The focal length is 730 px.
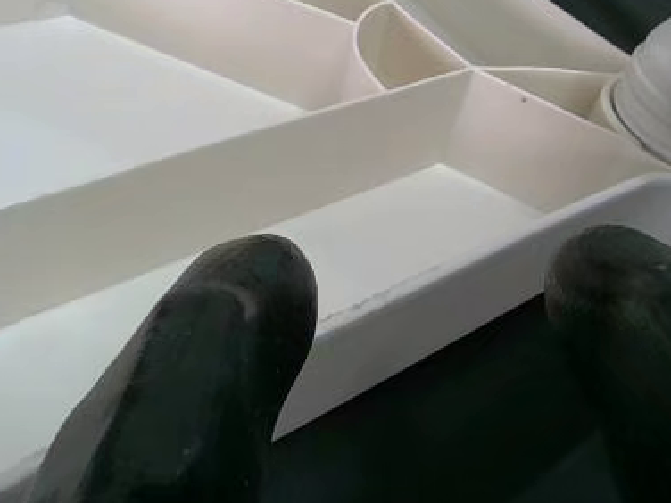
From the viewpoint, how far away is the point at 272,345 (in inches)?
3.08

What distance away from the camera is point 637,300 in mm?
70

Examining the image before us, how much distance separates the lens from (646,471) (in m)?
0.068

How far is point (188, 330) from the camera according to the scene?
0.223ft

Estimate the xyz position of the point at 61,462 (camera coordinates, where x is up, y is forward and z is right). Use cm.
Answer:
(-1.6, 5.8, -2.1)

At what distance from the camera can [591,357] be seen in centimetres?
7.9

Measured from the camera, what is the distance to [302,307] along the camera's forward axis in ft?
0.303

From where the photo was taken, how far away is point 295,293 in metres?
0.092

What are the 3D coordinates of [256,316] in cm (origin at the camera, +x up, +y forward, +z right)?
(-0.7, 7.5, -0.8)

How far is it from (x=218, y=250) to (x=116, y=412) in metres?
0.043

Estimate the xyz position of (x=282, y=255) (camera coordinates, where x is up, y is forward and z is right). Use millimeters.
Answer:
(-1, 99, -7)

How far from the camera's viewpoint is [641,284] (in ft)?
0.236

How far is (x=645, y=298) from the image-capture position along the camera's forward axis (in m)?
0.069
